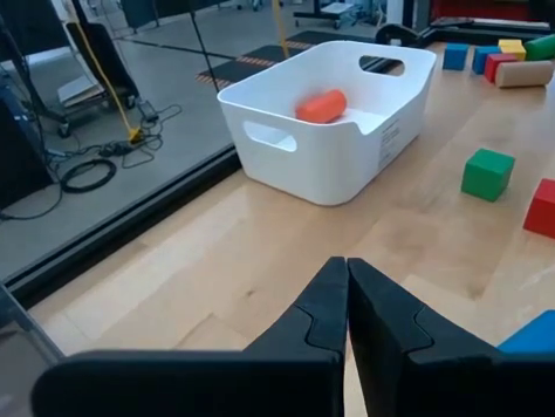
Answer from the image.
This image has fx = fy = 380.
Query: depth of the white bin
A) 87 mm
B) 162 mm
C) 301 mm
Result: C
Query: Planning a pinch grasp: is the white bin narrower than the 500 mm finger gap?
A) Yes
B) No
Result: A
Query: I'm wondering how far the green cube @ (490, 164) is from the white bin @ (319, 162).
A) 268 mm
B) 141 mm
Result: B
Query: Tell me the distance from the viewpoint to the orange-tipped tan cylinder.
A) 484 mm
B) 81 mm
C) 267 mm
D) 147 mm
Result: A
